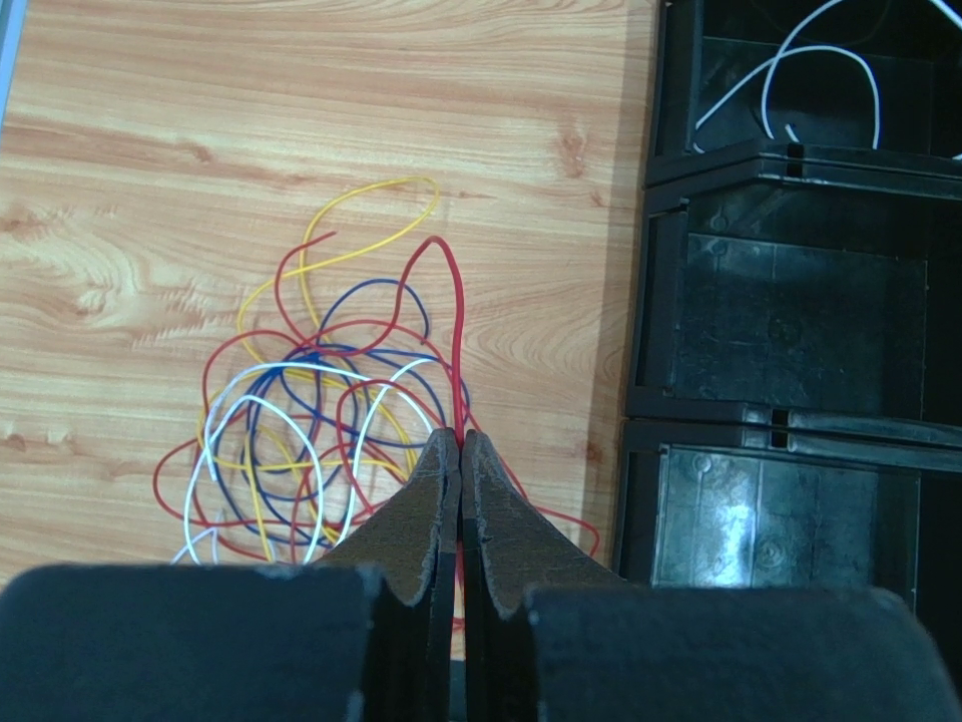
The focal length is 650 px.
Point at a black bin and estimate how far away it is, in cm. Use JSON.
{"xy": [850, 312], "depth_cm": 36.1}
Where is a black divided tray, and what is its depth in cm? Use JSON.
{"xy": [757, 507], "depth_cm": 34.9}
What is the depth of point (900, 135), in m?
0.374
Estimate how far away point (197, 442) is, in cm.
34.7
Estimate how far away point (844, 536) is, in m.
0.347
